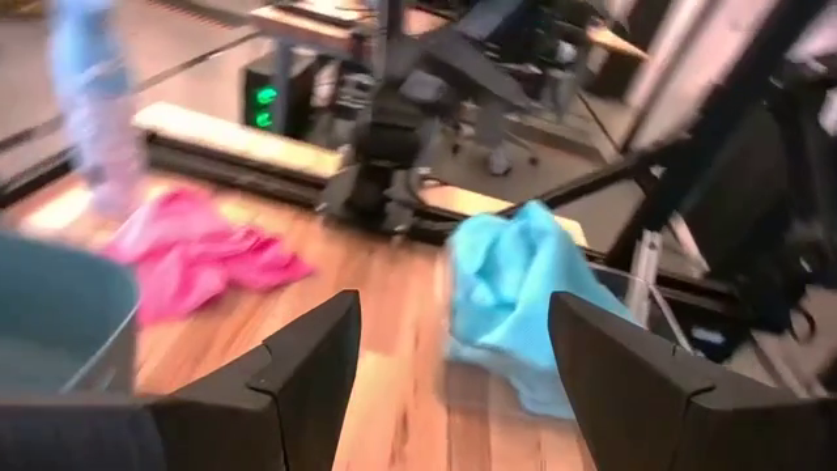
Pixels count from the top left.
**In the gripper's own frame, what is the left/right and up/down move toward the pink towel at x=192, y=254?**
Left by 247 millimeters, then down by 108 millimeters

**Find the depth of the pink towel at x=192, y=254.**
435 millimeters

